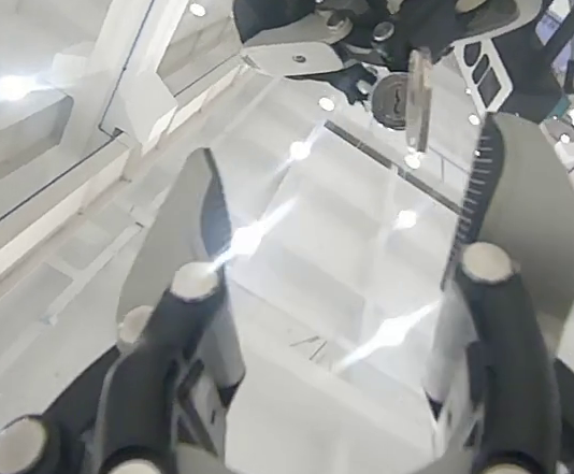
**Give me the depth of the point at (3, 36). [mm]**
It's about 5685 millimetres away.

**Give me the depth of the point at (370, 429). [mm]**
It's about 5564 millimetres away.

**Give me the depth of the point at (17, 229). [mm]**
It's about 5076 millimetres away.

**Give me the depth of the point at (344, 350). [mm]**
It's about 5929 millimetres away.

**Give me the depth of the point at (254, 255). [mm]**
It's about 6301 millimetres away.

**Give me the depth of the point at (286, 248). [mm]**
It's about 6424 millimetres away.

